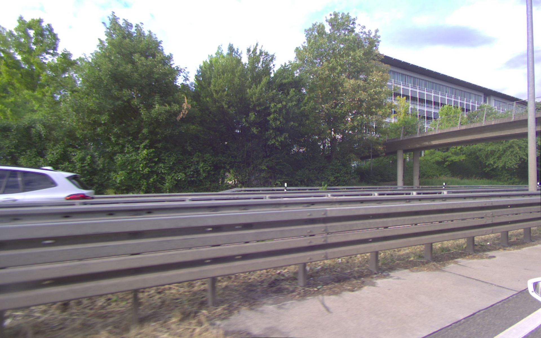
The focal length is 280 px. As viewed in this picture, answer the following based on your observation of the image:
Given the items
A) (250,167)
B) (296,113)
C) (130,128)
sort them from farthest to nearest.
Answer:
(250,167), (296,113), (130,128)

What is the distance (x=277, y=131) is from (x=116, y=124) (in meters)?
10.6

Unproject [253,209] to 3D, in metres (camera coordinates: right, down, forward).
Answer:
(-0.23, 0.44, 3.28)

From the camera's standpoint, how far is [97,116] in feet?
51.3

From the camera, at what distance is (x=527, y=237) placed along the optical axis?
21.7ft

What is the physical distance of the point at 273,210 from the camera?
3184mm

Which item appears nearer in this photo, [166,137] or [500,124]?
[166,137]

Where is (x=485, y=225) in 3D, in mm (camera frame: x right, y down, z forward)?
(4090, 1003, 5332)

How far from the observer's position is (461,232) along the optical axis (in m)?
4.90

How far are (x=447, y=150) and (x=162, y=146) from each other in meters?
42.8

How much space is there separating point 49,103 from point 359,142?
81.7ft

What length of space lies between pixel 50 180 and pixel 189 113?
41.6ft

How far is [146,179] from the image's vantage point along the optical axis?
17.9 meters

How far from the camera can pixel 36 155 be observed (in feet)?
50.8

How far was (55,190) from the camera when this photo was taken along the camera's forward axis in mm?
5377

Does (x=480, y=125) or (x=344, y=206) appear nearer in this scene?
(x=344, y=206)

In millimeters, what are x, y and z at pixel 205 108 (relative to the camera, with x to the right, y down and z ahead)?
(-4438, -3981, 18386)

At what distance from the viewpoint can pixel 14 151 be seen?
48.5 ft

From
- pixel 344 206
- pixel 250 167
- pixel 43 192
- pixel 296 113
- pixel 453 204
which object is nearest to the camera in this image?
pixel 344 206

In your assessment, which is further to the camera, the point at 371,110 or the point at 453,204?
the point at 371,110

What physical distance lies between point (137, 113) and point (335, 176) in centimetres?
1667

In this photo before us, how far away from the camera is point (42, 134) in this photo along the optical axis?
1540cm

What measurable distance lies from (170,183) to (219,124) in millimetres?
4942
